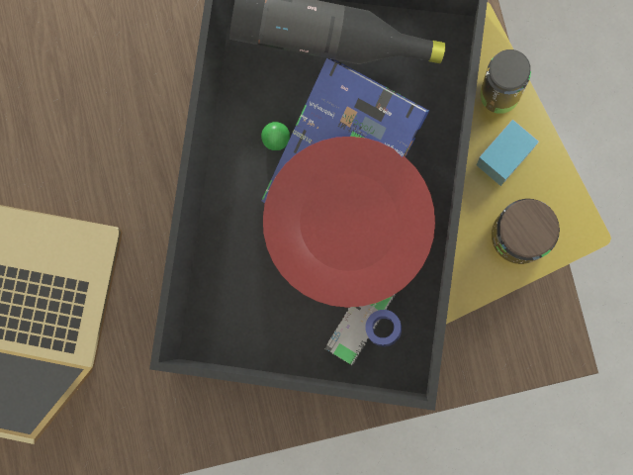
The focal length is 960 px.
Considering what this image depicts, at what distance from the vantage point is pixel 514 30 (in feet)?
7.468

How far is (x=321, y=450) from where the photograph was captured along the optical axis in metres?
2.240

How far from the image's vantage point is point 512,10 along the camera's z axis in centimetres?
228.0

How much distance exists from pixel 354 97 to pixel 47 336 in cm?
59.1

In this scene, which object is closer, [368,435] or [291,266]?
[291,266]

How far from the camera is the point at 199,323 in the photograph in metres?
1.467

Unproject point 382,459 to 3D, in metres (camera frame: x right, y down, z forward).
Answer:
(0.152, 0.514, 2.225)

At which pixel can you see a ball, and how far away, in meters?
[275,136], 1.436 meters

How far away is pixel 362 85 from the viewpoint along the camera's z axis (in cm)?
136.2

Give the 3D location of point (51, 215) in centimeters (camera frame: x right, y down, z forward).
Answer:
(-40.7, -3.4, 149.5)

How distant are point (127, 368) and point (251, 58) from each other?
1.680ft

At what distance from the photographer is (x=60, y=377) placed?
1.431m

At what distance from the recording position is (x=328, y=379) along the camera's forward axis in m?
1.441

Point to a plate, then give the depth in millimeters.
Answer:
[348, 222], 1369 millimeters

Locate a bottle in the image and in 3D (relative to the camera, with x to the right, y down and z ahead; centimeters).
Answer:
[326, 32], at (1.4, -28.2, 132.4)

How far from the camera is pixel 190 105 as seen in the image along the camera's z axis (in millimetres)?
1375

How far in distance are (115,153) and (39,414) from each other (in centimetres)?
41.4

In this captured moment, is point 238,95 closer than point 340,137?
No

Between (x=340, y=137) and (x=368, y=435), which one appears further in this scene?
(x=368, y=435)

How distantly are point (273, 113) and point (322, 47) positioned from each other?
0.179 meters
